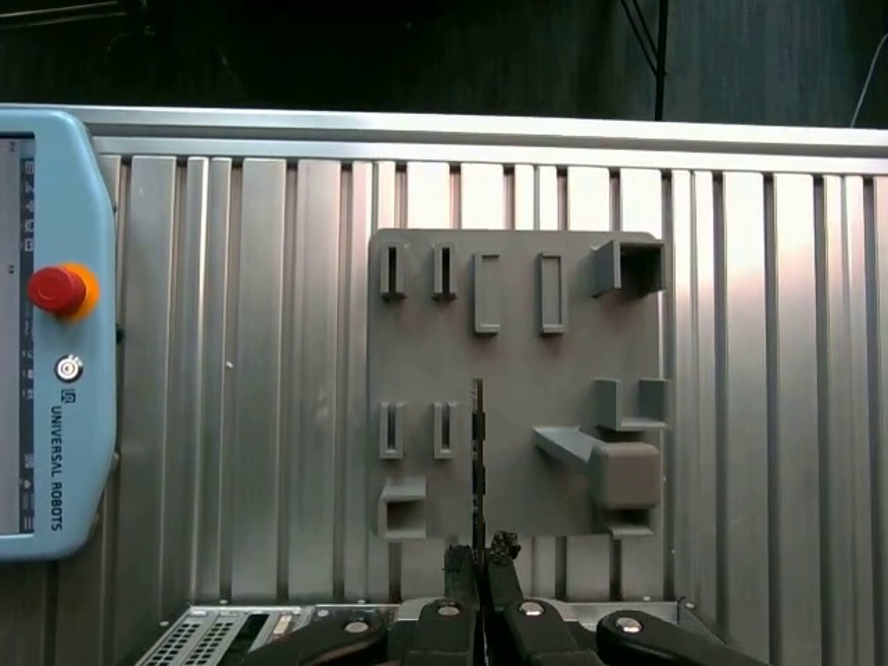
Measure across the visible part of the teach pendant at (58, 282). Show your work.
Real size ~ 29.0 cm
Edge pixels: (58, 111), (58, 558)
Apparent size = 558 - 111 = 447 px
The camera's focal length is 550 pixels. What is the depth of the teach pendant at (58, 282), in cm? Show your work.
Depth = focal length * real size / apparent size = 550 * 29.0 / 447 = 35.7 cm
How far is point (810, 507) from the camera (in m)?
0.402
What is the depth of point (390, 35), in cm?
122.2
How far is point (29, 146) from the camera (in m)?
0.358
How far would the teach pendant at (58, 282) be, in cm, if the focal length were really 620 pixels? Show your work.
Depth = focal length * real size / apparent size = 620 * 29.0 / 447 = 40.2 cm
